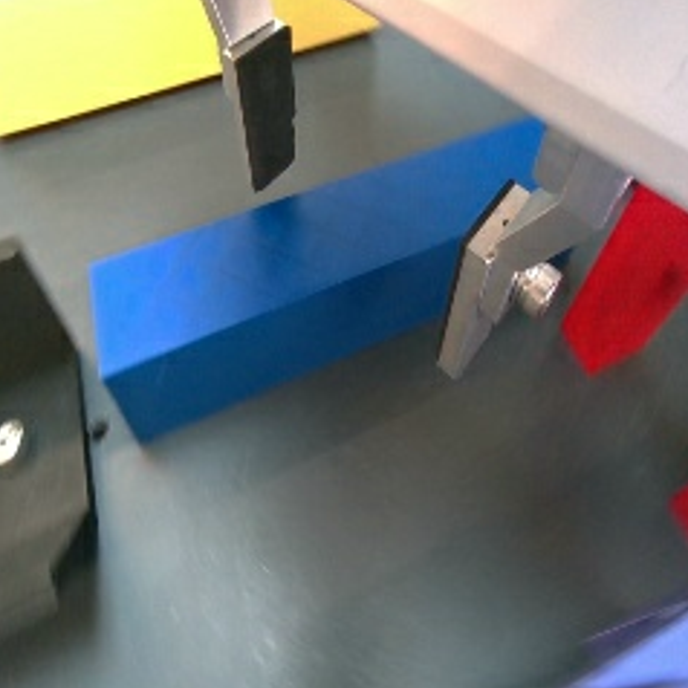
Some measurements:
Which object lies further away from the lens, point (169, 674) or point (429, 524)? Answer in JSON.
=> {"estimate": "point (429, 524)"}
Point (293, 599) and point (625, 547): distance (inches)? Answer in JSON.
=> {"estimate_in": 4.5}
What's the straight distance from point (169, 674) over to point (388, 397) (inches)? Answer in JSON.
=> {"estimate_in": 4.0}
how far away is point (235, 443) from point (203, 284)
Report lengths in inches. Answer in JSON.
=> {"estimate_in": 1.8}
From the camera, how far is point (235, 443) (inches)? Answer in JSON.
=> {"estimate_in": 6.6}
What is the distance between the camera and point (625, 547) (inches)? Answer in JSON.
=> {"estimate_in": 6.2}
Does point (293, 599) sit beyond the 10 in mark from the camera? Answer in JSON.
=> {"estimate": false}
in the picture how much farther away point (388, 397) is than point (203, 284)
Report lengths in inches. Answer in JSON.
=> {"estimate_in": 1.1}
